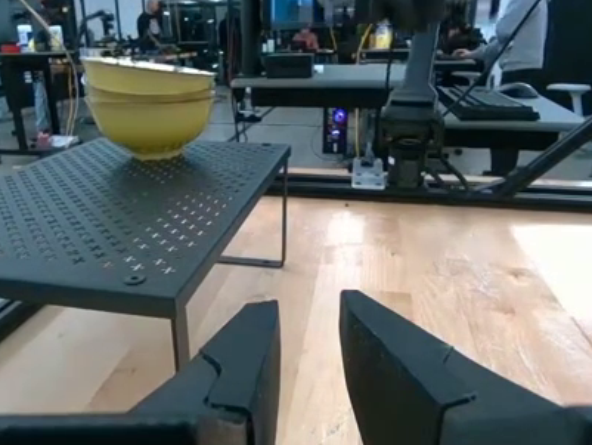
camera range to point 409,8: 467 mm
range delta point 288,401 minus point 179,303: 123 mm
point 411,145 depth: 729 mm
